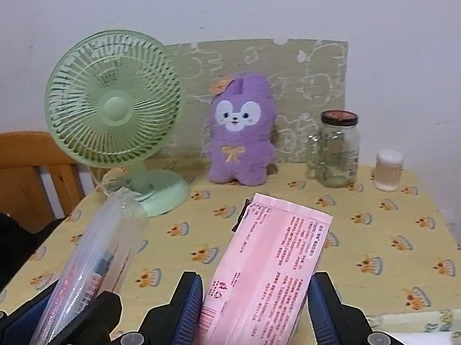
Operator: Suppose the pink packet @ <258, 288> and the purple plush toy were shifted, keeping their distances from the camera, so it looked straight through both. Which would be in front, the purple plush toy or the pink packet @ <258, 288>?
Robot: the pink packet
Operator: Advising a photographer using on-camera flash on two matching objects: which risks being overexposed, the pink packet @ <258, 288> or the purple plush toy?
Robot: the pink packet
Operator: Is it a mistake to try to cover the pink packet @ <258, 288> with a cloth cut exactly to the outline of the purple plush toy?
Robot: no
